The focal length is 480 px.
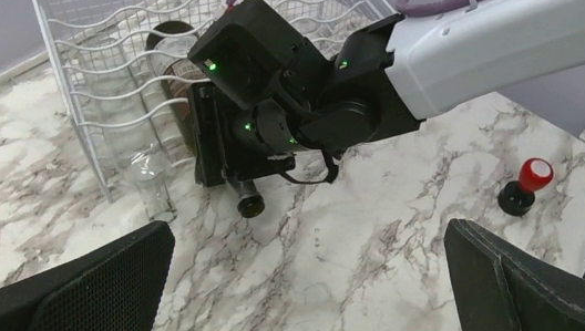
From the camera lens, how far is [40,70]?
66.8 cm

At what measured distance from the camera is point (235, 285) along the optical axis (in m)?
0.502

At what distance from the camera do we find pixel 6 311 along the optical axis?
0.081 metres

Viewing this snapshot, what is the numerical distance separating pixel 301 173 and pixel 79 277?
49.7 centimetres

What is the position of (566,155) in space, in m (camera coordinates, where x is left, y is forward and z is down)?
(-0.385, 0.641, -0.014)

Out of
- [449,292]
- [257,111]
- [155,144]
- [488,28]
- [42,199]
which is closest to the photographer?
[488,28]

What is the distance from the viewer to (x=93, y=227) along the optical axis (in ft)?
1.748

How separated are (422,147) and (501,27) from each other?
0.379 meters

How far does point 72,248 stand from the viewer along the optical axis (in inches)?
20.32

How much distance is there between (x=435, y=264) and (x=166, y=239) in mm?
440

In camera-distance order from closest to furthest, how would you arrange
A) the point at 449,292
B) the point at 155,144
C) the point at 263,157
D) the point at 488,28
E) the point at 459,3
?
1. the point at 488,28
2. the point at 459,3
3. the point at 263,157
4. the point at 449,292
5. the point at 155,144

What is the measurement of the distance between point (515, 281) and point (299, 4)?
2.505 feet

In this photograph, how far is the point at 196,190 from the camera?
56.8 centimetres

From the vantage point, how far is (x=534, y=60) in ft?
0.869

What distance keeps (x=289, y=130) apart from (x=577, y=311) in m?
0.302

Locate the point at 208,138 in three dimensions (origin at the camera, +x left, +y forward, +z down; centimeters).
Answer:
(7.8, 46.6, -2.5)

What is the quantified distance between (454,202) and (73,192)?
447 millimetres

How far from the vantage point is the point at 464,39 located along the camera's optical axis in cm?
27.3

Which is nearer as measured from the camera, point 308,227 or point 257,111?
point 257,111

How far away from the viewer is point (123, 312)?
0.117 meters

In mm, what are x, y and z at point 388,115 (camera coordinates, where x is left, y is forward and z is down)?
(-68, 333, -35)

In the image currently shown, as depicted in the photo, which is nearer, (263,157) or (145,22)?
(263,157)

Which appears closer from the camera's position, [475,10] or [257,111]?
[475,10]
